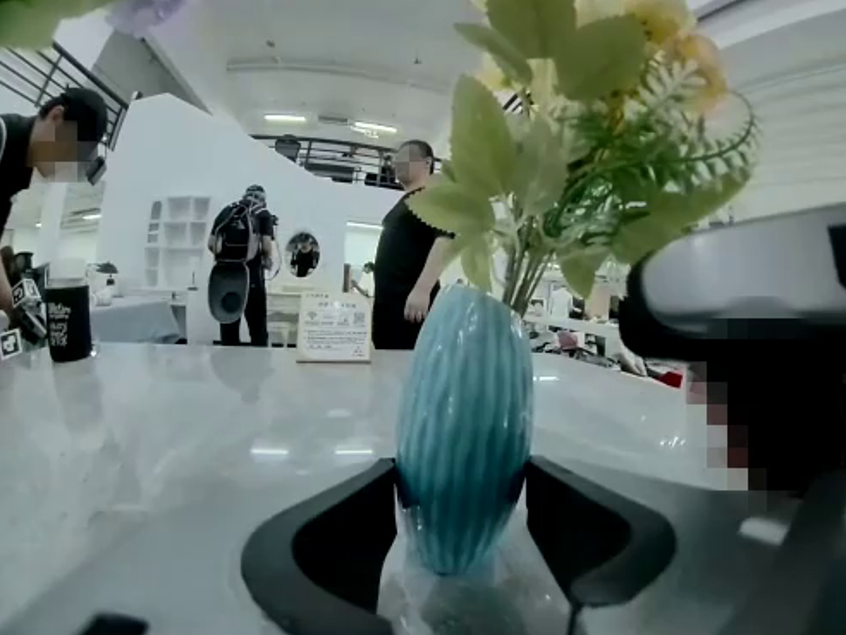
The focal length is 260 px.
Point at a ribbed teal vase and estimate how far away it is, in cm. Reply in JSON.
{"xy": [466, 405], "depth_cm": 6.4}
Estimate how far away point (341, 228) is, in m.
3.187
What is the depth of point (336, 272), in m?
3.153
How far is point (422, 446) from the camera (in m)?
0.081
